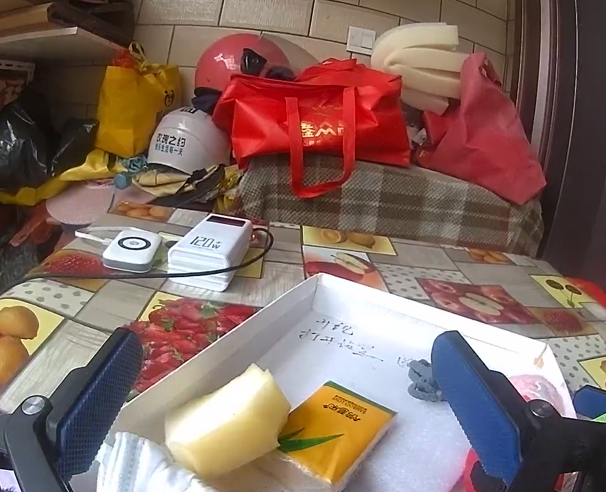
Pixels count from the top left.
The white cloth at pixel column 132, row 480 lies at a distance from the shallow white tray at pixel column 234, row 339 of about 12.9 cm.
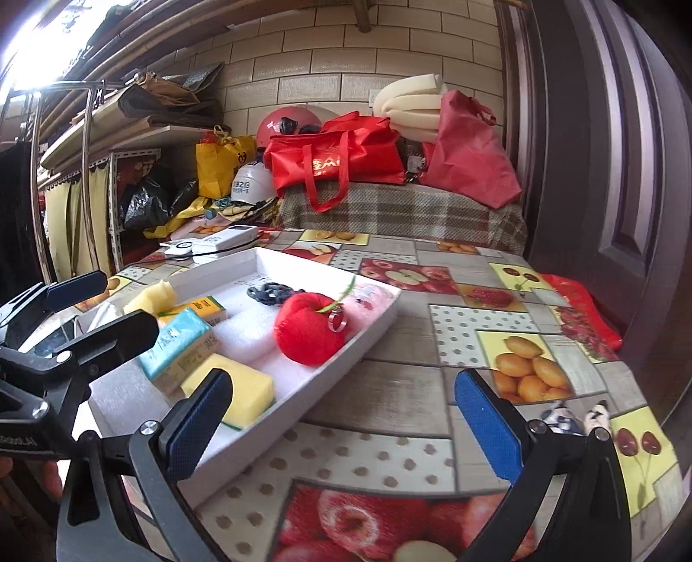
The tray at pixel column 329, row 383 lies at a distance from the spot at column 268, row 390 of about 5.1 cm.
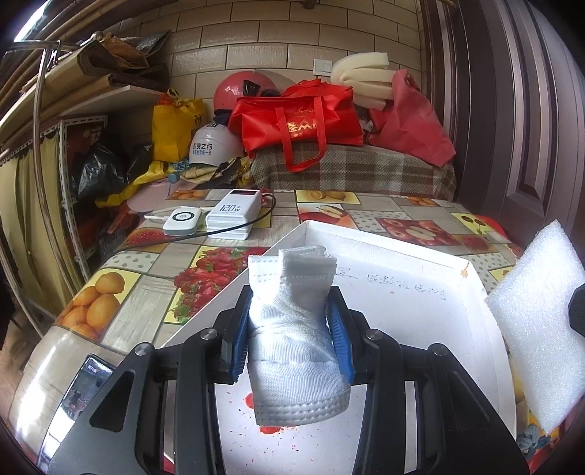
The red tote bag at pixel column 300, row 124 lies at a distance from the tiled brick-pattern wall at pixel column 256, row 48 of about 56.8 cm.
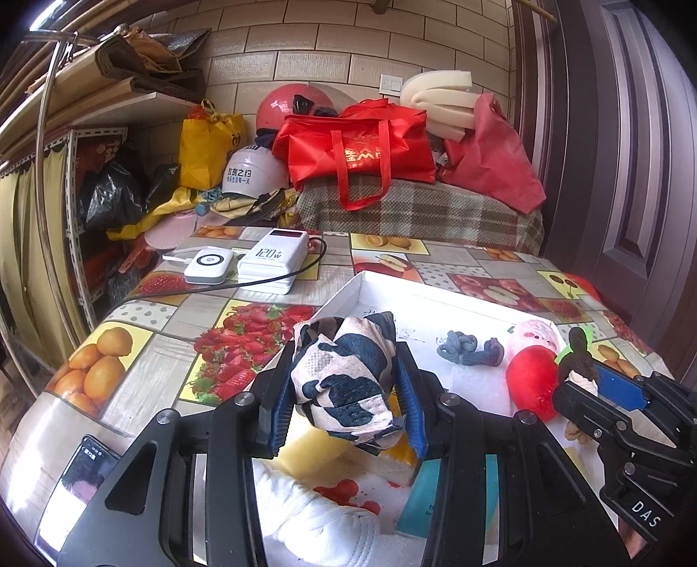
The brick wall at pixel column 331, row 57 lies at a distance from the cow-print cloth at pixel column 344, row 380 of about 108.1 cm.
